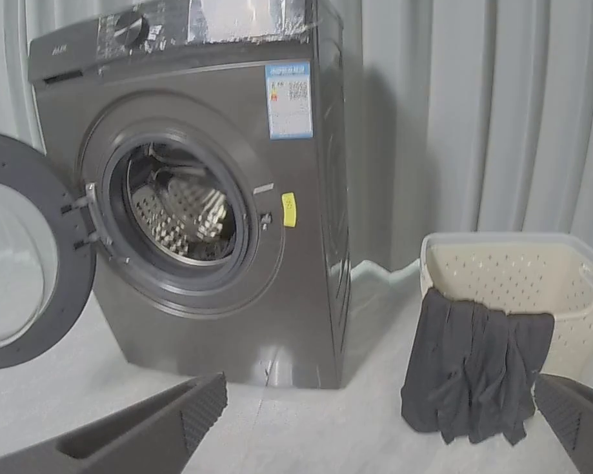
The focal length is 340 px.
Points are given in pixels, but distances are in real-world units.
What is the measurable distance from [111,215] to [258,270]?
1.088ft

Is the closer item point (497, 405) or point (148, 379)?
point (497, 405)

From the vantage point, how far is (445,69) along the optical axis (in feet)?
2.925

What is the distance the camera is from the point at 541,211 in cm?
99.5

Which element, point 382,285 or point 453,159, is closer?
point 453,159

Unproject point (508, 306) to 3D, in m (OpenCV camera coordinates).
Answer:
(0.524, 0.188, 0.728)

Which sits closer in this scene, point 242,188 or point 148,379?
point 242,188

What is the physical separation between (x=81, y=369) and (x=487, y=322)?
108.3 cm

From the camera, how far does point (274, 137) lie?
51.5cm

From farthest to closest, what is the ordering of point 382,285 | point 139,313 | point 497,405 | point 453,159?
point 382,285 > point 453,159 > point 139,313 > point 497,405

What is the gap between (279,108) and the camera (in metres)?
0.491

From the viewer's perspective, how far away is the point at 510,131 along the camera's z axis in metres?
0.898

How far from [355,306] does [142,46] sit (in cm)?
90.8

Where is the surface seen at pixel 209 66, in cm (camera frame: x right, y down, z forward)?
(-14.3, -25.8, 48.4)

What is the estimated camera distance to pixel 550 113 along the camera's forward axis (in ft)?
2.784

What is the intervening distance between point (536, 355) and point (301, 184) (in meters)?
0.502

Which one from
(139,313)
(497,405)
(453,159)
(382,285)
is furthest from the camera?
(382,285)

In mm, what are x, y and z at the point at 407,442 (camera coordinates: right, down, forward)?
(216, 446, 632)

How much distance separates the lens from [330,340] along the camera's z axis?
689 mm

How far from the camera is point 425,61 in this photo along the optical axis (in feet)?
2.949

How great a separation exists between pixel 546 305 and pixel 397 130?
661mm

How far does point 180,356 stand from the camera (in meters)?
0.828

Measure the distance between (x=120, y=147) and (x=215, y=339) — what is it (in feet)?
1.473
